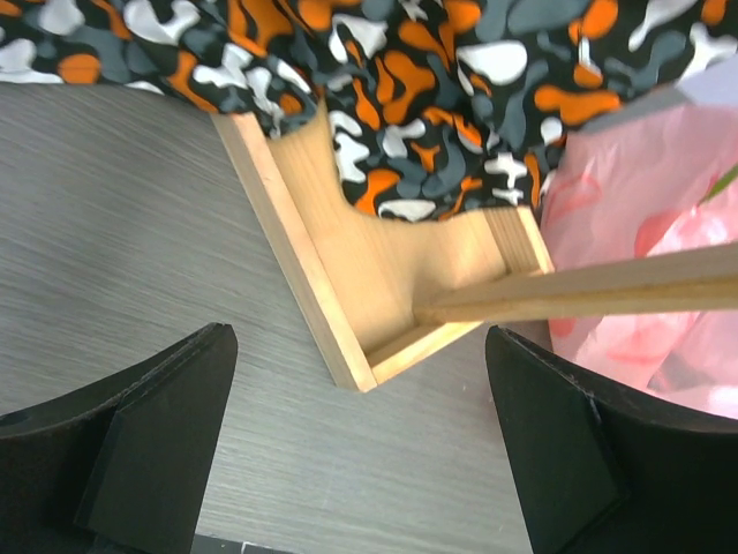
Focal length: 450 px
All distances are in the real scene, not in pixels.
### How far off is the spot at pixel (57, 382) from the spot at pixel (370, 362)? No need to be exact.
23 cm

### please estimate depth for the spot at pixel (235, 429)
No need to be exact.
36 cm

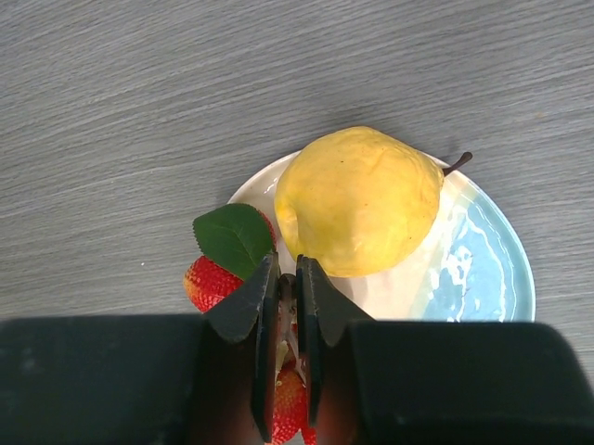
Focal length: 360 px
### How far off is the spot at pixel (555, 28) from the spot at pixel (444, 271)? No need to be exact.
14 cm

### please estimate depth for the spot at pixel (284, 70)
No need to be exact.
22 cm

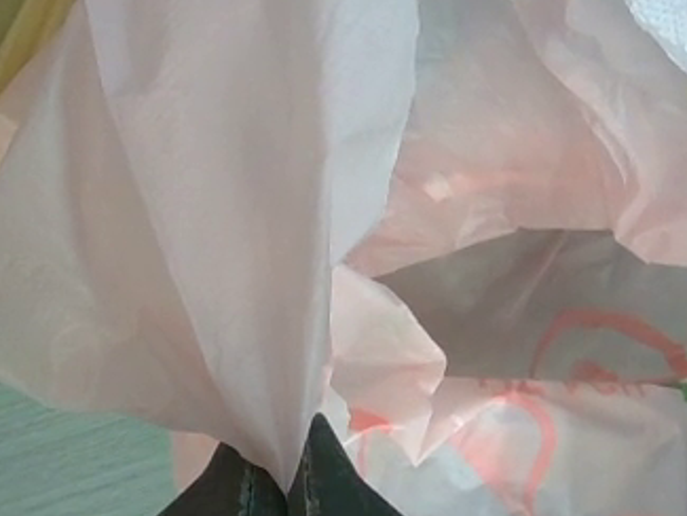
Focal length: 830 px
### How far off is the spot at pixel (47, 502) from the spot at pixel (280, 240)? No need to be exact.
30 cm

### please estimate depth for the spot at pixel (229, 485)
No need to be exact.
10 cm

